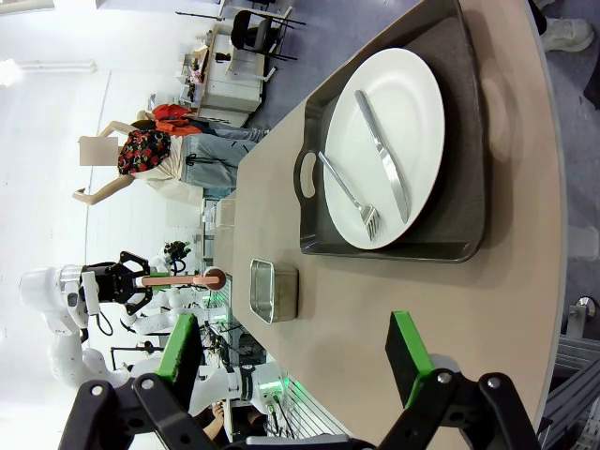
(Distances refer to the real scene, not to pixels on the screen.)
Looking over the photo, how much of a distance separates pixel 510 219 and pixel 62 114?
5040mm

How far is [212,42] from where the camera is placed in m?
3.465

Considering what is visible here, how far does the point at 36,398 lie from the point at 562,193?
5859 mm

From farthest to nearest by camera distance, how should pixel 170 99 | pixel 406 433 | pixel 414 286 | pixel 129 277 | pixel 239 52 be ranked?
pixel 170 99
pixel 239 52
pixel 129 277
pixel 414 286
pixel 406 433

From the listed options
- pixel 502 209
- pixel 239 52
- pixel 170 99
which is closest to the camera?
pixel 502 209

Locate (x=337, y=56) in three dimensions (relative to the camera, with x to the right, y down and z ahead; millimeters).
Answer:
(273, -1335, 2373)

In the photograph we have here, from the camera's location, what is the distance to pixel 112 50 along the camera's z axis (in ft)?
12.098

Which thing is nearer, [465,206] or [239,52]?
[465,206]

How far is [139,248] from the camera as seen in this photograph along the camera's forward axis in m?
4.199

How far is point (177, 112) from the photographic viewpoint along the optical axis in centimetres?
381.5

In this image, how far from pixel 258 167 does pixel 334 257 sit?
557 mm

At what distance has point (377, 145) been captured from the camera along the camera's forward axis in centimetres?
40.4

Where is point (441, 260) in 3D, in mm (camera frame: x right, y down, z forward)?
(127, 27, 292)

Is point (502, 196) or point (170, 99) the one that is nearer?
point (502, 196)

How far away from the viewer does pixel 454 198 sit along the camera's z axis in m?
0.315

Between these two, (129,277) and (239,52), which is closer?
(129,277)

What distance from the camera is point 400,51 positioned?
365 millimetres

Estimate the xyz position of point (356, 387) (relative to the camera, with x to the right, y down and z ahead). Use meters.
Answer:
(0.080, 0.229, 0.455)

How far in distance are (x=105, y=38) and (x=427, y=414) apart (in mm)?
5198

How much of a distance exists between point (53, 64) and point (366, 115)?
16.435ft

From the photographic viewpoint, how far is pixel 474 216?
0.290m

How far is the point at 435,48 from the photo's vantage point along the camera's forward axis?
0.337 metres

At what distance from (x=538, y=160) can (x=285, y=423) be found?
1123 mm
